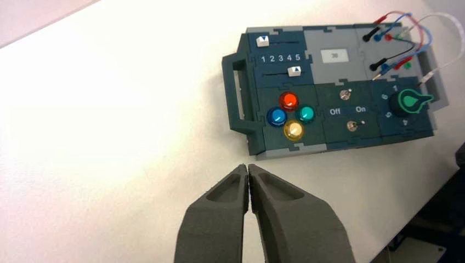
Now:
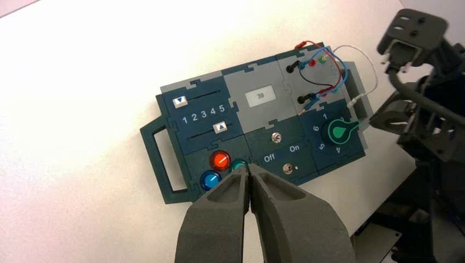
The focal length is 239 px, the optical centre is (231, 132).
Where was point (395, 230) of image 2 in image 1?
[437, 245]
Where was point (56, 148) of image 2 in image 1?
[79, 147]
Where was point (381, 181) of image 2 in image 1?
[418, 184]
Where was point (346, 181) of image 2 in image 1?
[377, 183]
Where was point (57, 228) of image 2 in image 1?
[77, 226]
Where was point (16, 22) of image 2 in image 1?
[50, 31]
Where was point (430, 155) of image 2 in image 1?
moved
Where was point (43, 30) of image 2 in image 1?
[72, 37]
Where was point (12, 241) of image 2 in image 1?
[35, 237]
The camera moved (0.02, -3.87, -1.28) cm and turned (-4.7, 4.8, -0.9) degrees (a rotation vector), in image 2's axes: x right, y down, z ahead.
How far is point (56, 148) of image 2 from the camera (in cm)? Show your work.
In image 1: (79, 147)
Lens distortion: small
With the camera's turn undone = (79, 147) rotated by (4.7, -4.8, 0.9) degrees = (49, 125)
Parallax in y = 125 - 148 = -23 px
Pixels from centre = 125 - 132 = -7 px
Depth = (focal length * move down - pixels from centre * move ahead) / parallax = (239 * (-3.87) - (-7) * (-1.28)) / (-23) = (-924.93 - 8.96) / (-23) = -933.89 / (-23) = 40.6 cm
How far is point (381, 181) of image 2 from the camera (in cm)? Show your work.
In image 1: (418, 184)
Lens distortion: small
With the camera's turn undone = (418, 184) rotated by (4.7, -4.8, 0.9) degrees = (385, 164)
Parallax in y = 164 - 181 = -17 px
Pixels from centre = 164 - 132 = 32 px
Depth = (focal length * move down - pixels from centre * move ahead) / parallax = (239 * (-3.87) - 32 * (-1.28)) / (-17) = (-924.93 - (-40.96)) / (-17) = -883.97 / (-17) = 52.0 cm
